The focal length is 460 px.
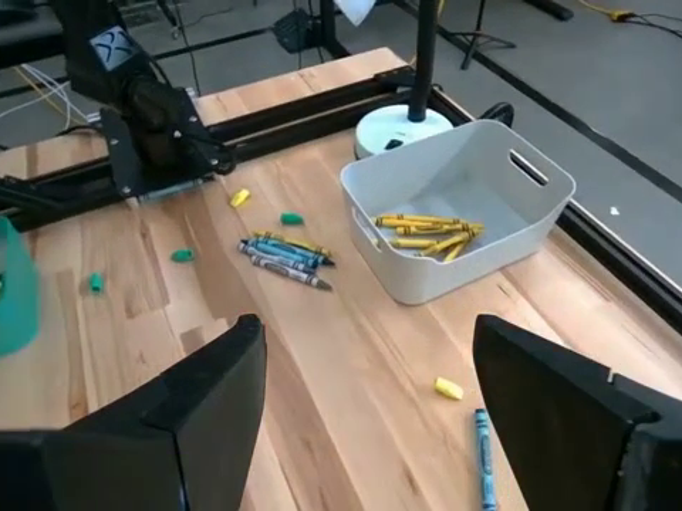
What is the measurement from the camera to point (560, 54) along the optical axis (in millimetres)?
2447

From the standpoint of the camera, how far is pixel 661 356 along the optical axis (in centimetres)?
40.0

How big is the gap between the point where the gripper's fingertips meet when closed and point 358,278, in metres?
0.357

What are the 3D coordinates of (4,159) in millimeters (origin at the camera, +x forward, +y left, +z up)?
(613, 458, 130)

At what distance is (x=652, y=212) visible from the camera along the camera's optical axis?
66.21 inches

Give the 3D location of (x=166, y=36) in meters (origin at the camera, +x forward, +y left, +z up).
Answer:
(2.741, 1.052, 1.324)

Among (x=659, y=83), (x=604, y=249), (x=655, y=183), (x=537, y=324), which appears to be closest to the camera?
(x=537, y=324)

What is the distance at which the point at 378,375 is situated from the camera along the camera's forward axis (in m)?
0.398

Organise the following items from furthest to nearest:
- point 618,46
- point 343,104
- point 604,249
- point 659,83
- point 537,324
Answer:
1. point 618,46
2. point 659,83
3. point 343,104
4. point 604,249
5. point 537,324

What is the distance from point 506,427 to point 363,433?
0.971ft

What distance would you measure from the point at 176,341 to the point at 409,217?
269 mm

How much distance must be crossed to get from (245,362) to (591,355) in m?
0.404

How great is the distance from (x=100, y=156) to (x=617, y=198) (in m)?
1.770

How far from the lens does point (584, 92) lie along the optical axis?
7.215 ft

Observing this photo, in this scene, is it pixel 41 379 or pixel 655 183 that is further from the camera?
pixel 655 183

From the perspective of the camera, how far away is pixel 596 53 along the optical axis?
8.015 ft

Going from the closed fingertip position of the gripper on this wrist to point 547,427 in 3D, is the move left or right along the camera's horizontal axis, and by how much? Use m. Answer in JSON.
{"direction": "right", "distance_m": 0.025}

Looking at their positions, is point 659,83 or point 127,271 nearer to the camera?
point 127,271

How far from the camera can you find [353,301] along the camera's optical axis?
1.470 ft

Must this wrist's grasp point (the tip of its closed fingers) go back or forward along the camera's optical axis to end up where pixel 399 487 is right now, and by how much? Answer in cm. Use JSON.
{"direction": "forward", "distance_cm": 23.0}

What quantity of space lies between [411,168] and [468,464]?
291 millimetres

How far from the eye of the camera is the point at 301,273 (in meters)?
0.465

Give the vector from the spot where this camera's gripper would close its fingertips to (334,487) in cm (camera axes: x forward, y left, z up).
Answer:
(23.1, 1.4, -15.4)

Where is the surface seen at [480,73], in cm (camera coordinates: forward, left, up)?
(234.9, -71.1, 93.1)

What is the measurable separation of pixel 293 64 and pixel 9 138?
1.414m

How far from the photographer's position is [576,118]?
206.5 cm

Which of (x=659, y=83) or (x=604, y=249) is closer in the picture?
(x=604, y=249)
